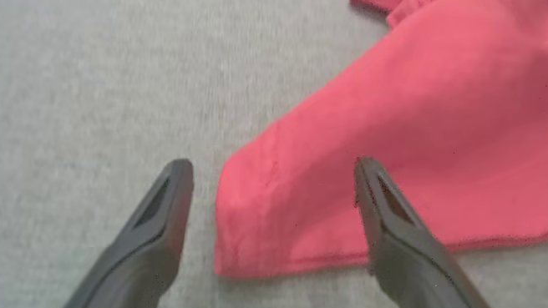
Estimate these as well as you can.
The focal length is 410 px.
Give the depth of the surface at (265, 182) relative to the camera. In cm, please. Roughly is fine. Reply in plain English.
The distance between the lens and the surface at (265, 182) is 11 centimetres.
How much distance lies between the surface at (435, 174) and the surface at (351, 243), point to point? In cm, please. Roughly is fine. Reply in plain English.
Taking depth into account, the surface at (435, 174) and the surface at (351, 243) are 5 centimetres apart.
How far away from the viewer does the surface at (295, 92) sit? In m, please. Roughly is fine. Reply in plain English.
The camera is separated from the surface at (295, 92) by 0.17 metres.
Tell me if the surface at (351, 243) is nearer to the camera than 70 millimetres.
no
